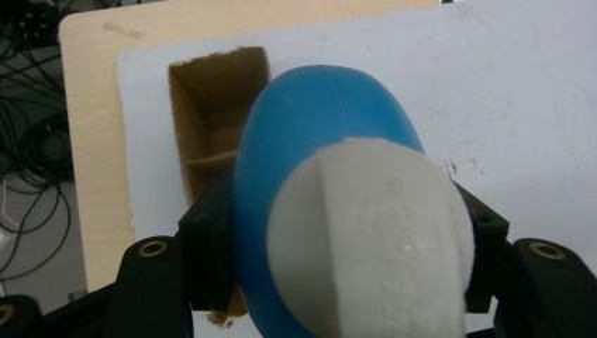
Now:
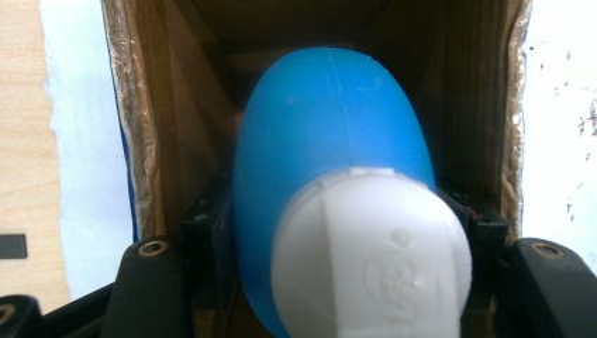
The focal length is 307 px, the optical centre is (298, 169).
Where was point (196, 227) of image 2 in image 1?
on the gripper
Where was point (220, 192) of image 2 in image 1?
on the gripper
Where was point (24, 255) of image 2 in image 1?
hidden
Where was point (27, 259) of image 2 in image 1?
hidden
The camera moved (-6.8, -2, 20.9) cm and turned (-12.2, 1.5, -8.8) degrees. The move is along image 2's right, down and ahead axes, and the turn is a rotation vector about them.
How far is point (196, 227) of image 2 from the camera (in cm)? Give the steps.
Same point in image 1: it moves with the camera, so can't triangulate
Estimated depth ≈ 6.8 cm
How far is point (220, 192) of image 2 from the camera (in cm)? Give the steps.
Same point in image 1: it moves with the camera, so can't triangulate
Estimated depth ≈ 8.3 cm
